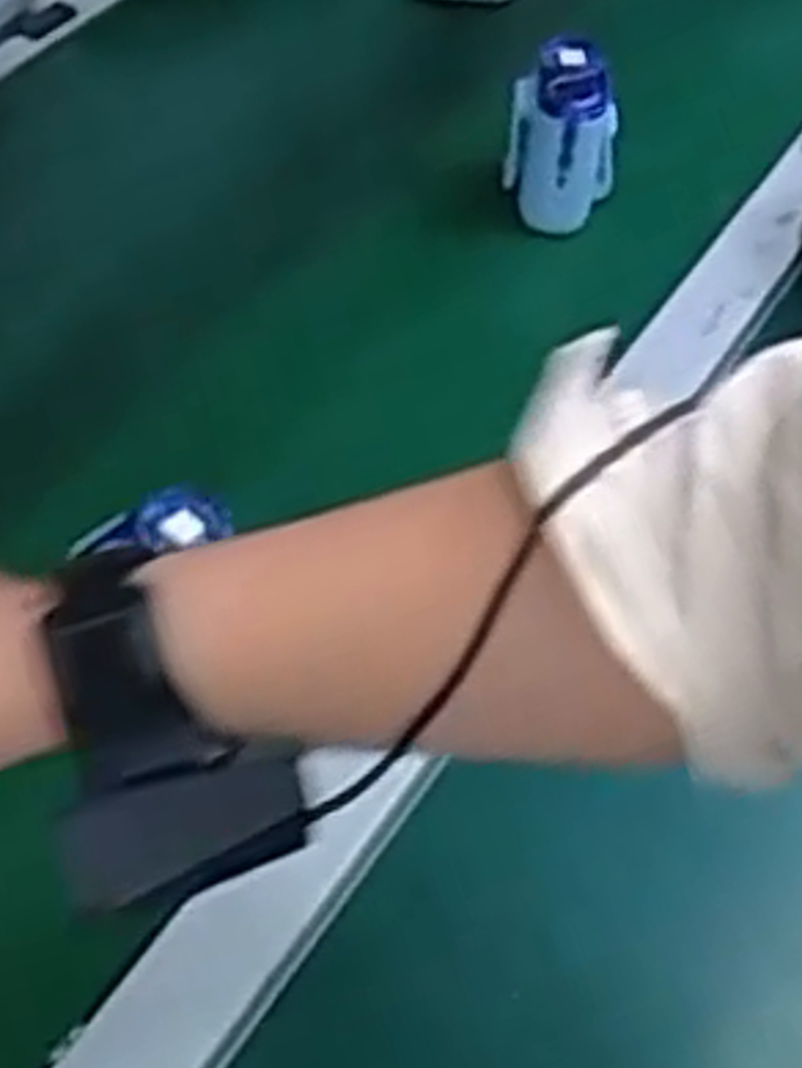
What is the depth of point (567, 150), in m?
0.870
